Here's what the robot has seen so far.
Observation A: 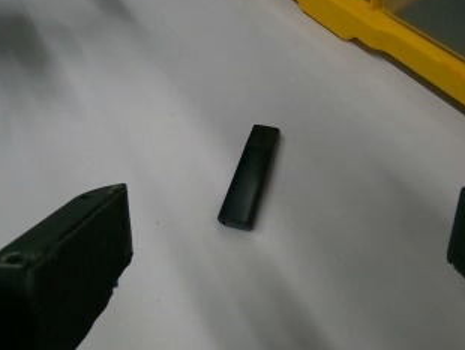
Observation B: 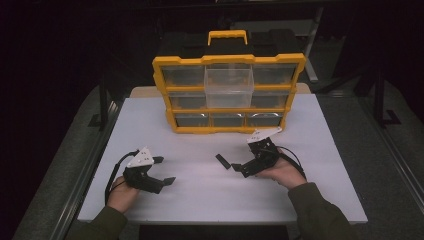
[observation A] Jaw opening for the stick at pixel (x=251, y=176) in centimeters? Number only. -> 1.7
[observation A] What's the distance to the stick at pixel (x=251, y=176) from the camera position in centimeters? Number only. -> 17.0
